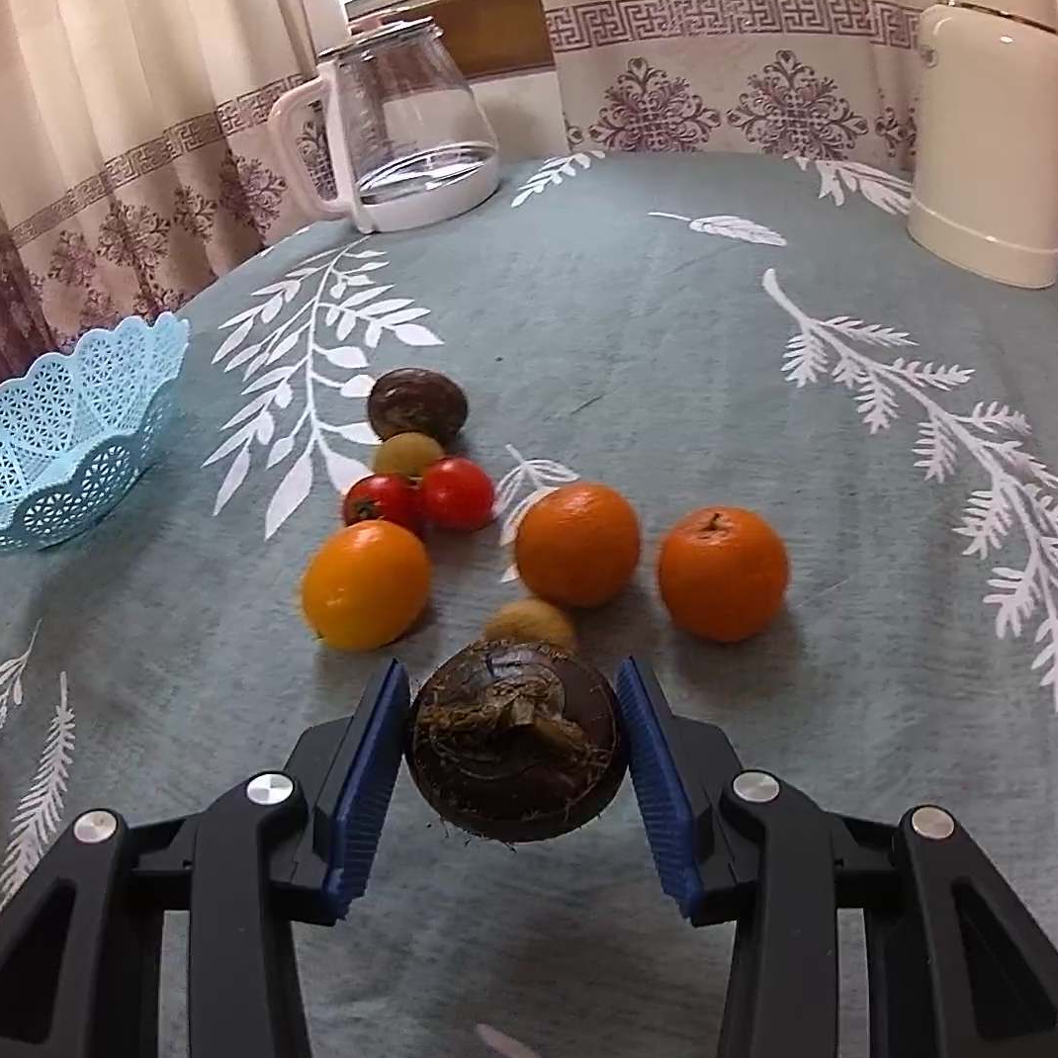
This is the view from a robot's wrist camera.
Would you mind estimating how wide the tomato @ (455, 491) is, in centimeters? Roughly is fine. 3
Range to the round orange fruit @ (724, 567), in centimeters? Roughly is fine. 16
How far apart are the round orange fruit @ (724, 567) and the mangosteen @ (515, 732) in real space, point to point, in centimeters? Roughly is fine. 8
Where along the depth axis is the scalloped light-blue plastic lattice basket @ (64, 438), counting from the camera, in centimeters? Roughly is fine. 34
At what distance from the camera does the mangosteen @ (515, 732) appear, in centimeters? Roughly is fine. 10
